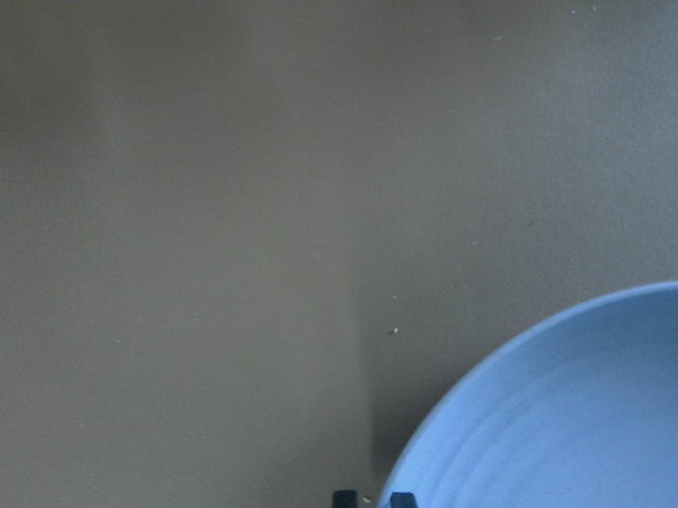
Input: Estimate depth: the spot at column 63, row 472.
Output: Its depth is about 17.5 cm.
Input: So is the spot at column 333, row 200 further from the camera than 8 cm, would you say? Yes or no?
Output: Yes.
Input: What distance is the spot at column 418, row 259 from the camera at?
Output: Depth: 18.2 cm.
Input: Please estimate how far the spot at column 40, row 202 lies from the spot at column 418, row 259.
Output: Straight line: 14.3 cm.
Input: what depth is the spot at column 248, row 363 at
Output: I'd estimate 17.9 cm.
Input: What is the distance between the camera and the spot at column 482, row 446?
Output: Close to 16.9 cm.
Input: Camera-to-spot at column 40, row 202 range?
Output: That's 18.4 cm.
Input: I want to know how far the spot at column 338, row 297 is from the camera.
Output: I'd estimate 18.1 cm.
